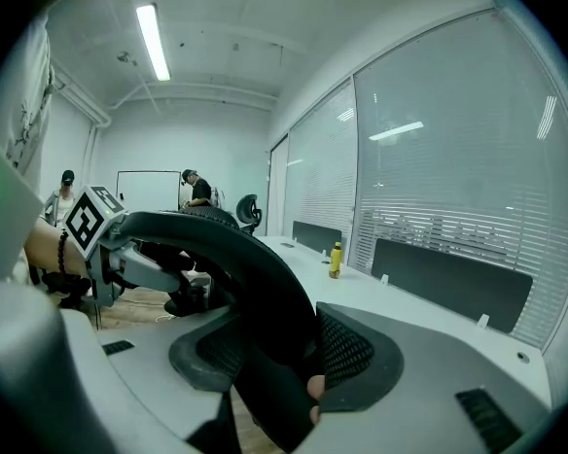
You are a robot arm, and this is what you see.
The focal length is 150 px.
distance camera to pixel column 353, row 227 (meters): 1.01
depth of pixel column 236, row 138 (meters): 2.75
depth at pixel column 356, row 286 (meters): 0.72
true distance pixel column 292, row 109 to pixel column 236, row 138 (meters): 1.37
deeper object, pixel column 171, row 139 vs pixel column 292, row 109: pixel column 171, row 139
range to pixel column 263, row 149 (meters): 2.97
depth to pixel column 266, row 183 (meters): 3.05
